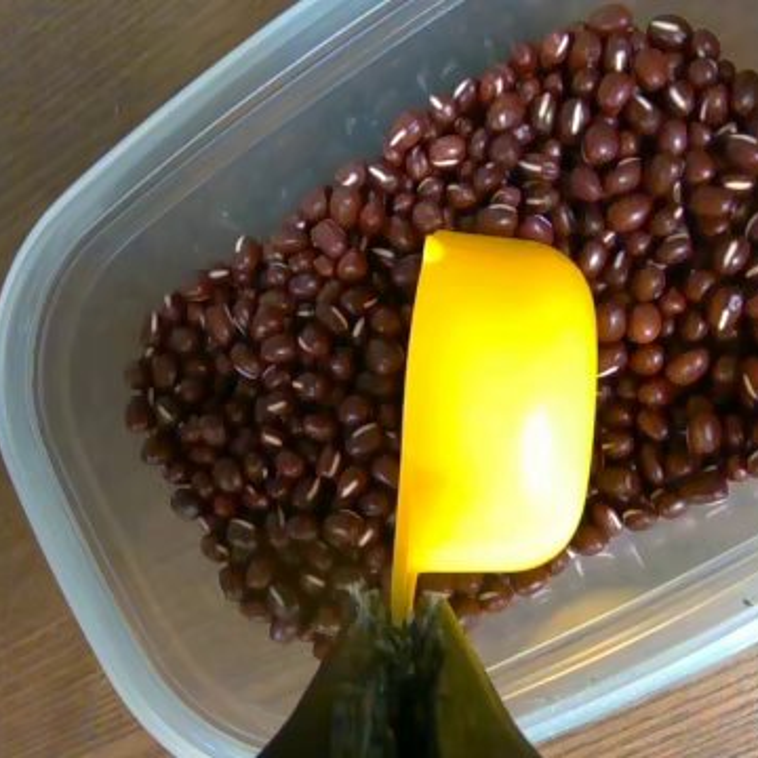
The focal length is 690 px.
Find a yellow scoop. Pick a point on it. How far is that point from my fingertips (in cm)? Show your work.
Where the fingertips would meet: pixel (409, 629), depth: about 9.5 cm
Yellow scoop: pixel (504, 354), depth: about 10.1 cm
Ahead = object depth - fingertip depth = 10.1 - 9.5 = 0.6 cm
Right of the fingertips: about 1.4 cm
Down from the fingertips: about -3.8 cm
Distance = sqrt(ahead^2 + right^2 + down^2) = sqrt(0.6^2 + 1.4^2 + (-3.8)^2) = 4.1 cm
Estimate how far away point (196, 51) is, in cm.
19.7
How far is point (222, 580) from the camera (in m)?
0.138
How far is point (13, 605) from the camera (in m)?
0.207
